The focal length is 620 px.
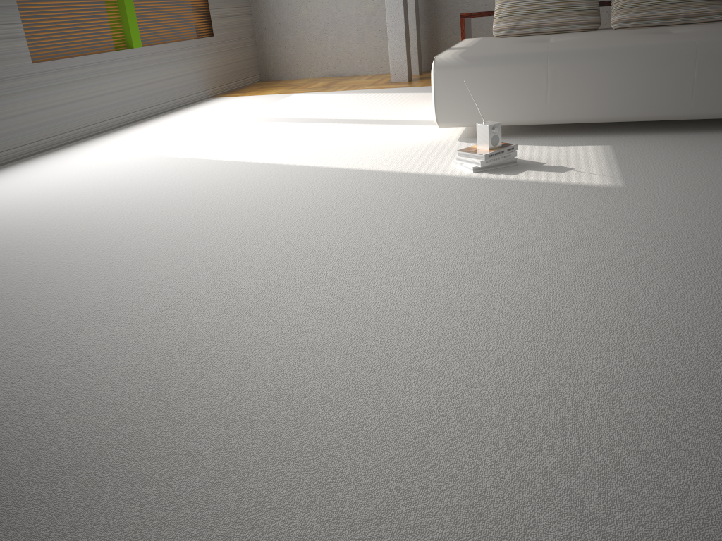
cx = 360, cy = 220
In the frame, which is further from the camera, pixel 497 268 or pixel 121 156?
pixel 121 156

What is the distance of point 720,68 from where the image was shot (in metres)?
3.37

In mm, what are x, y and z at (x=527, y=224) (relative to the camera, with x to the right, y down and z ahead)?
(650, 14, 2430)

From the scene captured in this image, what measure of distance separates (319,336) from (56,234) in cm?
170

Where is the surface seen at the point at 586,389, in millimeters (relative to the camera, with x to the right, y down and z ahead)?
(512, 383, 1411)

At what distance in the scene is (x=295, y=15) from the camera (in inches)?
316

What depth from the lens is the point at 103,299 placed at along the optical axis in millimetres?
2127

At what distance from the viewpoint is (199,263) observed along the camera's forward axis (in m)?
2.35

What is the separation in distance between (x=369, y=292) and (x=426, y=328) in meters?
0.30

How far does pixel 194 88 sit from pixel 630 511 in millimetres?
6566

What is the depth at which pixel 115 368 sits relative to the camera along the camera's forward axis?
1689 mm

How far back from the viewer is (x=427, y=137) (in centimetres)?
412

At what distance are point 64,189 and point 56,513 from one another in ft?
9.28

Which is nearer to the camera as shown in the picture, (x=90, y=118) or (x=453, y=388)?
(x=453, y=388)

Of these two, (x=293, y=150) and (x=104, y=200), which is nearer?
(x=104, y=200)

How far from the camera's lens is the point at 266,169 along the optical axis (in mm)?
3674

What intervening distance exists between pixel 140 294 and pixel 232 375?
0.70 meters

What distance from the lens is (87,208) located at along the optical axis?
322 cm

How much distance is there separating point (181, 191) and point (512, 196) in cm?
175

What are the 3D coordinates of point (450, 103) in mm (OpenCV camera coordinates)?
(554, -721, 3843)

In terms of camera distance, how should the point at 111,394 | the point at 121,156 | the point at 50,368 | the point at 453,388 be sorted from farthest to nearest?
the point at 121,156, the point at 50,368, the point at 111,394, the point at 453,388

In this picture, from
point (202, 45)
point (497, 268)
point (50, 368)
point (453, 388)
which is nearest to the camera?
point (453, 388)

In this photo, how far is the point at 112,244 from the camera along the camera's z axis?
2.66m
